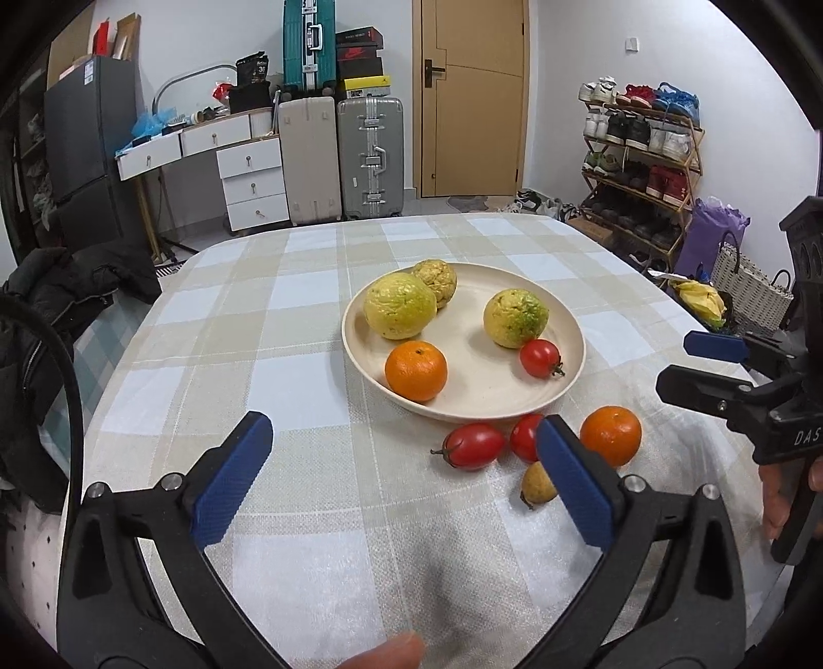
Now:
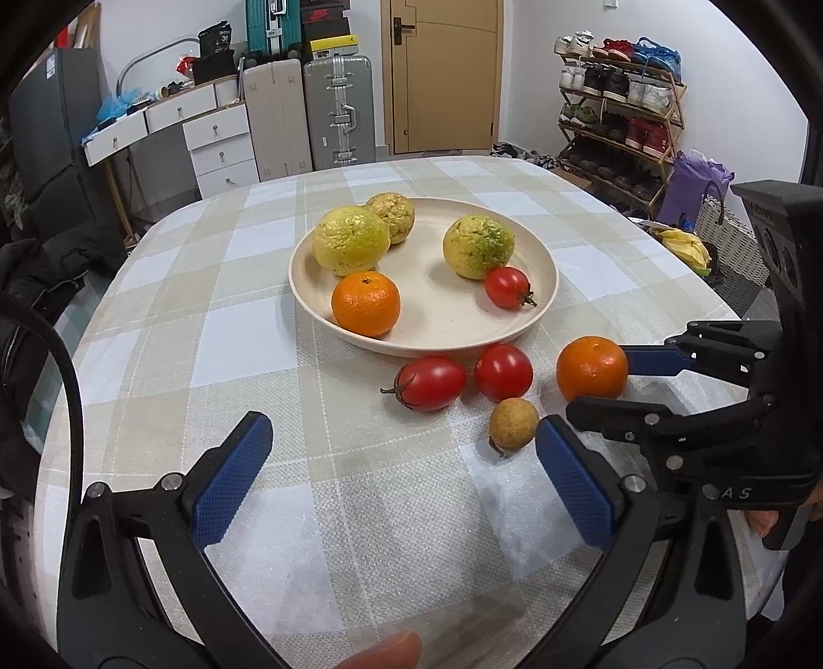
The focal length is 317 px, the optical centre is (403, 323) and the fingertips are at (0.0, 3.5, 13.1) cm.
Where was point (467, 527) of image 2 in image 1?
[499, 567]
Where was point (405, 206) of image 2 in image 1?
[449, 274]
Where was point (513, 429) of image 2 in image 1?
[543, 487]
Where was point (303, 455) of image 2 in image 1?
[357, 505]
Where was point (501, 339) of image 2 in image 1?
[535, 409]
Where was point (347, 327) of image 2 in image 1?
[400, 392]
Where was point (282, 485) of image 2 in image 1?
[337, 530]
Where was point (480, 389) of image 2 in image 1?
[514, 451]
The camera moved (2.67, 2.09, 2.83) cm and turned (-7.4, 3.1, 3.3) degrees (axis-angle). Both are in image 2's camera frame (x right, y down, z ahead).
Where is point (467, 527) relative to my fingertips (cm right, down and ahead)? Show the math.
Same point in image 1: (499, 567)
Lens distortion: too large to triangulate
Depth ≈ 14.8 cm
Right of the camera ≈ 3.6 cm
Down from the camera ≈ 11.5 cm
Offset = (right, down, depth) - fingertips = (3.6, 11.5, 14.8) - (0.0, 3.5, 13.1) = (3.6, 8.0, 1.7) cm
Between the fingers? no
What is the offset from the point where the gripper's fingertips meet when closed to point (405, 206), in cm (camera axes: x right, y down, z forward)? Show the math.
Same point in image 1: (449, 274)
Lens distortion: small
Without the rotation = (449, 274) rotated by (7.4, -3.1, -3.3) degrees = (429, 229)
Parallax in x = 429 - 405 = 24 px
Pixels from centre = 429 - 403 = 26 px
Depth = (focal length * move right - pixels from centre * move ahead) / parallax = (317 * 2.67 - 26 * 2.83) / 24 = (846.39 - 73.58) / 24 = 772.81 / 24 = 32.2 cm
Right of the camera ≈ 0.2 cm
Down from the camera ≈ -12.4 cm
Offset = (right, down, depth) - fingertips = (0.2, -12.4, 32.2) - (0.0, 3.5, 13.1) = (0.2, -15.9, 19.1) cm
Between the fingers? no
